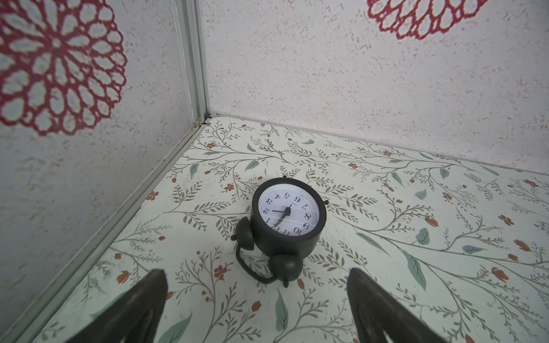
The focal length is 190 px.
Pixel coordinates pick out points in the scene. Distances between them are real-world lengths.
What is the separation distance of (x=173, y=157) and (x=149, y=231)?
0.126 meters

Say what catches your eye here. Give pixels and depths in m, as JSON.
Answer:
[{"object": "alarm clock", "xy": [286, 213], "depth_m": 0.194}]

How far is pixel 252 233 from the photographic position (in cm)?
20.6

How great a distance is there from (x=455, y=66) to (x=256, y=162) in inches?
14.13

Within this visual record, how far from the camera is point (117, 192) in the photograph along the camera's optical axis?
0.928 ft

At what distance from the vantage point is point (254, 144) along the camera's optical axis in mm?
350

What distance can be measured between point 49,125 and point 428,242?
439 millimetres

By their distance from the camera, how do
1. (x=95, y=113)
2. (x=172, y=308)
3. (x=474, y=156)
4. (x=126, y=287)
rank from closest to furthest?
1. (x=172, y=308)
2. (x=126, y=287)
3. (x=95, y=113)
4. (x=474, y=156)

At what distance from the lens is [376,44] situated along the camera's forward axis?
0.319 m

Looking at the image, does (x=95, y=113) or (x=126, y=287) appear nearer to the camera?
(x=126, y=287)

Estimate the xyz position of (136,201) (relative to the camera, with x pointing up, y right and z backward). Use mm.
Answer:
(-38, -162, -250)

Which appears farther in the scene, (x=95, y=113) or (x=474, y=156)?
(x=474, y=156)

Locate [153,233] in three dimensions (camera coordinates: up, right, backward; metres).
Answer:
(-0.068, -0.123, -0.219)

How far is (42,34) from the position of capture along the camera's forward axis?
0.603 feet

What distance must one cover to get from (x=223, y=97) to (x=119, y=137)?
213 mm

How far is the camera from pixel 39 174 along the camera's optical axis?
0.657 ft

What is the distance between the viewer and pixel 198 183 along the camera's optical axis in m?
0.277

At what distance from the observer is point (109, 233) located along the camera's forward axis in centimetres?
21.7
